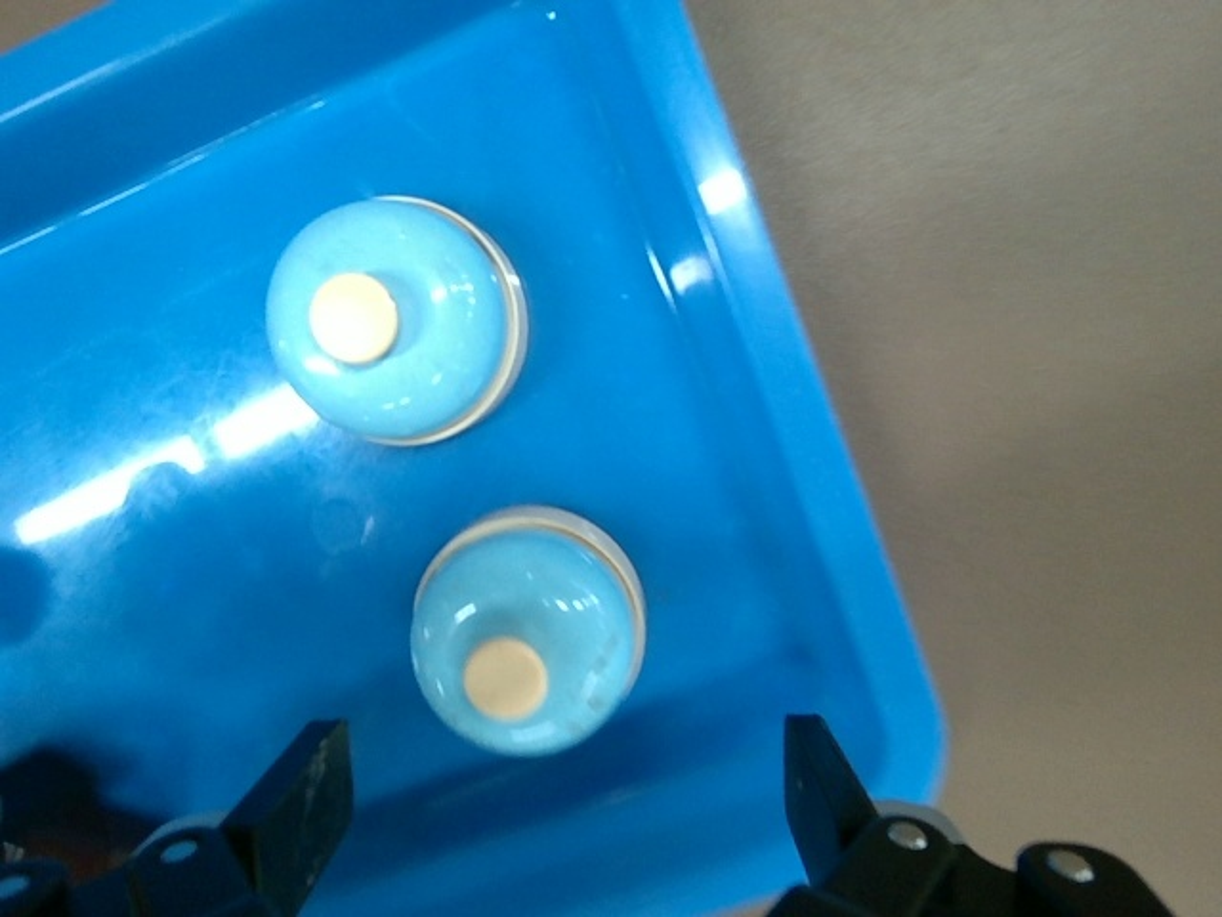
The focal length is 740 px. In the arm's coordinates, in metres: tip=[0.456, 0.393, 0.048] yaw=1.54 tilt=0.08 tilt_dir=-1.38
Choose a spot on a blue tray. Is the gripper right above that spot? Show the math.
Blue tray: pixel (193, 610)
Spot straight below the gripper: (574, 700)
Offset right in the picture ≈ -0.119 m
Offset up in the picture ≈ 0.008 m
Picture right, in the arm's axes = (cos(yaw), sin(yaw)) = (cos(1.54), sin(1.54)) = (0.031, 1.000)
Picture up, in the arm's axes = (-sin(yaw), cos(yaw)) = (-1.000, 0.031)
Move = offset right × picture right + offset up × picture up = -0.119 × (0.031, 1.000) + 0.008 × (-1.000, 0.031) = (-0.012, -0.119) m
Goal = tip + move = (0.456, 0.393) + (-0.012, -0.119) = (0.444, 0.274) m
Length of the move = √((-0.012)² + (-0.119)²) = 0.120 m
Lined up (within 0.02 m)? 0.120 ≥ 0.02, so no
